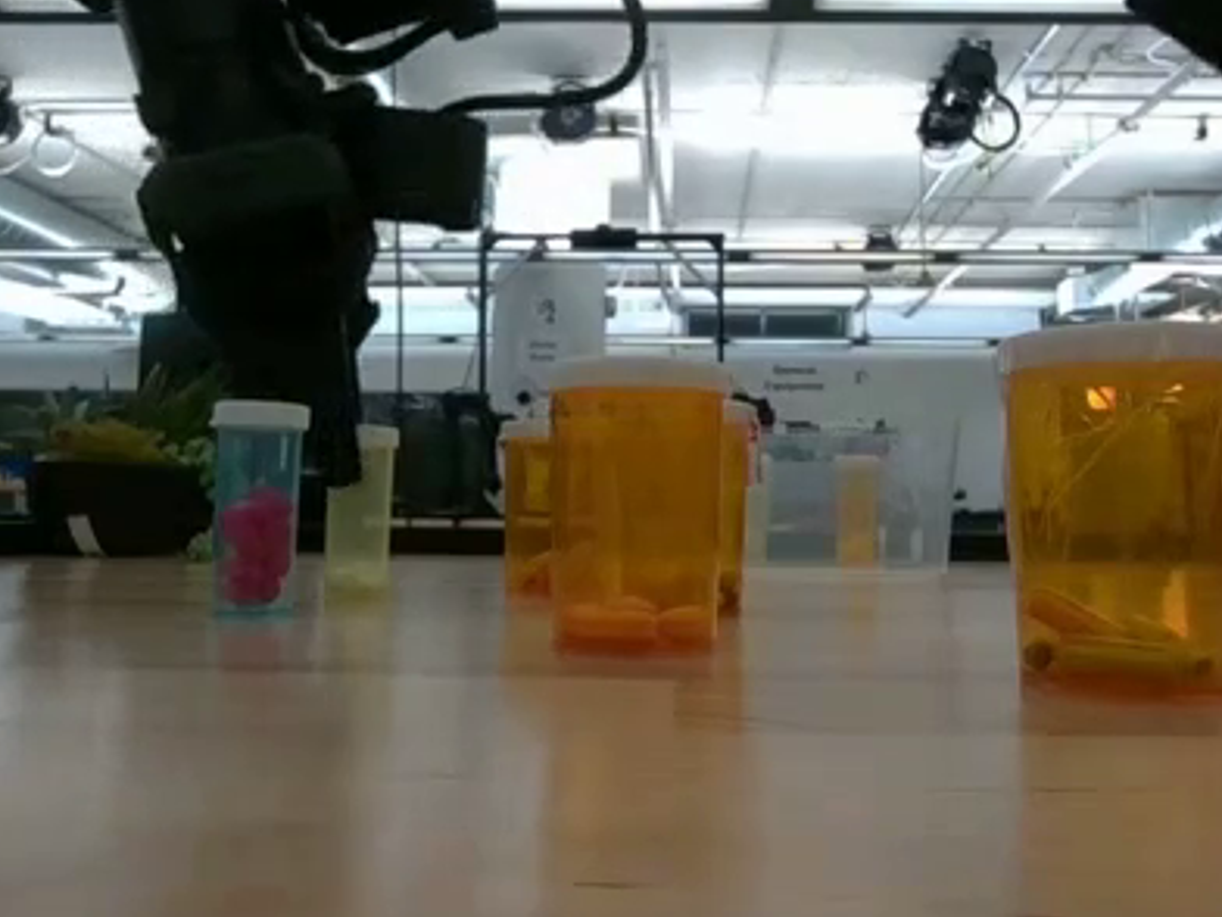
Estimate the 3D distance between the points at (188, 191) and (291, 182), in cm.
2.7
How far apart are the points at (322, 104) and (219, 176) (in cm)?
8.7
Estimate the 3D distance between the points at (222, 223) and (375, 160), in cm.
9.1
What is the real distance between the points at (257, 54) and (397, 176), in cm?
6.2
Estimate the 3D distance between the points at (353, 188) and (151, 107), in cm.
10.7
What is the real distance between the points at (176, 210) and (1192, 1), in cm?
40.1
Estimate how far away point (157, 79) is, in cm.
34.7
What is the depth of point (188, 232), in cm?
27.5
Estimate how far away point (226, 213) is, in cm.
27.9
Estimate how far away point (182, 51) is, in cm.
34.4
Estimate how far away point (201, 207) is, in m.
0.277
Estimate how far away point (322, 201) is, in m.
0.286
